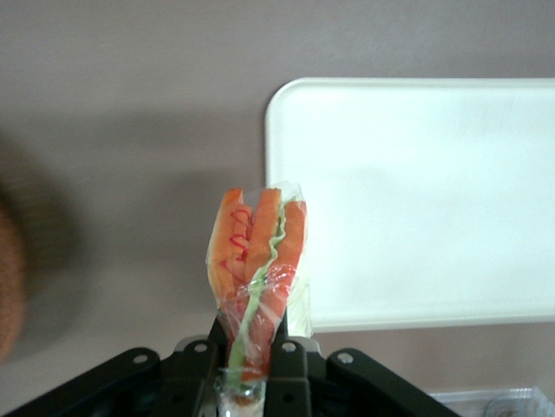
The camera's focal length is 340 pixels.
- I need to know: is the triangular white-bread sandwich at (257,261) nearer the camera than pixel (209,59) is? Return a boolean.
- True
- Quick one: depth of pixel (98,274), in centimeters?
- That's 34.6 centimeters.
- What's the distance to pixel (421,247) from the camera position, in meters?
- Roughly 0.358 meters from the viewpoint.
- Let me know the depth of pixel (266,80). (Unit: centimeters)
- It's 29.0 centimeters away.
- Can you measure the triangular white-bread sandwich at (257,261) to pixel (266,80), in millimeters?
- Close to 199 millimeters.
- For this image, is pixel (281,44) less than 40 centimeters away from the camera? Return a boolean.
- True
